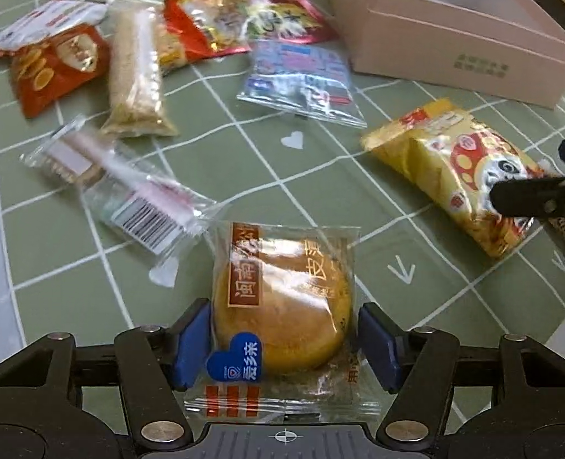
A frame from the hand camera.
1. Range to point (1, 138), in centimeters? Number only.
21.3
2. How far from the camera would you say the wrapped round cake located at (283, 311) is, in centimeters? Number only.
13.5
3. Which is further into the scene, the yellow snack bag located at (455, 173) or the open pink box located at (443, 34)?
open pink box
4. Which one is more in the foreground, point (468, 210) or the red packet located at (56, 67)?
point (468, 210)
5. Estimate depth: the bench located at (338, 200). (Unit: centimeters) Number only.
21.0
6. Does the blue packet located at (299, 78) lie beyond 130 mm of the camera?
yes
